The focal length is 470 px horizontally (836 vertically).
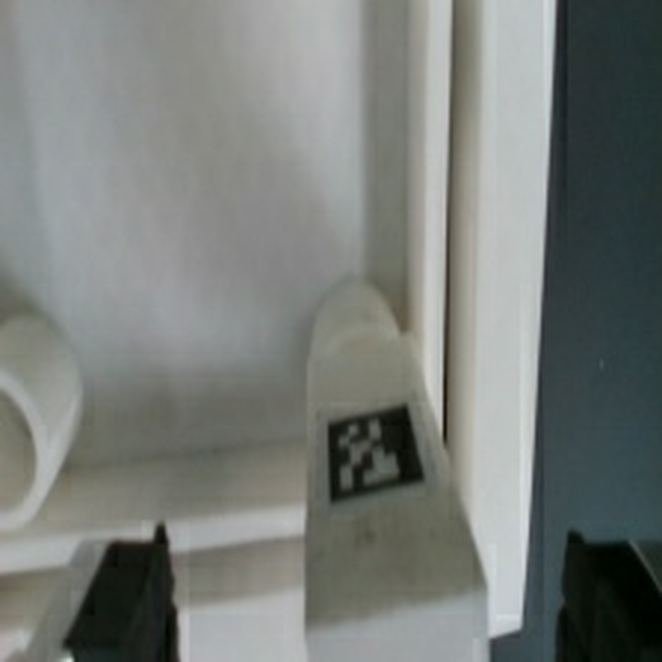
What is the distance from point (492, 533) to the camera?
0.530 ft

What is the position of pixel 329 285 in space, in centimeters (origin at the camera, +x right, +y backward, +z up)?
(-0.2, -17.1, 0.8)

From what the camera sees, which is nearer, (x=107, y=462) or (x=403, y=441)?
(x=403, y=441)

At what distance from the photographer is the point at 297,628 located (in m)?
0.164

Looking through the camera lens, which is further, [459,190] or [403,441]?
[459,190]

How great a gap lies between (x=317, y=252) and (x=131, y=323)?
0.069 metres

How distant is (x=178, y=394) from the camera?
0.575 ft

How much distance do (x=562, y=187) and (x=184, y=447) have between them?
151 millimetres

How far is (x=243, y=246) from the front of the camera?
16.6 cm

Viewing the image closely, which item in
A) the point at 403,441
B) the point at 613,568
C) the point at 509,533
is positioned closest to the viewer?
the point at 613,568

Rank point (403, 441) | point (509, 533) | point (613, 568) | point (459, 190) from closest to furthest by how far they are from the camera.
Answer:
point (613, 568), point (403, 441), point (459, 190), point (509, 533)

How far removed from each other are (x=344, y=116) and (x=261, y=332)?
0.053 metres

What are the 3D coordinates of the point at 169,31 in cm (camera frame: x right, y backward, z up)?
(-5.3, -15.1, 5.3)

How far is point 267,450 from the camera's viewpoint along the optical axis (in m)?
0.180

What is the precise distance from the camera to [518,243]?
14.1 cm

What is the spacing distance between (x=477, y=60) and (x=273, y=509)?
10.5cm

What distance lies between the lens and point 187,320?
0.558 ft

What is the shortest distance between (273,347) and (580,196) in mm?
117

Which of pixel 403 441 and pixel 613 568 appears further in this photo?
pixel 403 441

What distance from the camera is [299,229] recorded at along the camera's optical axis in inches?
6.55

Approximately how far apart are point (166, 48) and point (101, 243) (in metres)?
0.045

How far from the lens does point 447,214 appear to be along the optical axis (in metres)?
0.147

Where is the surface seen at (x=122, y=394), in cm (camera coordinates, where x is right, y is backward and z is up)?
(-7.9, -17.4, -1.4)
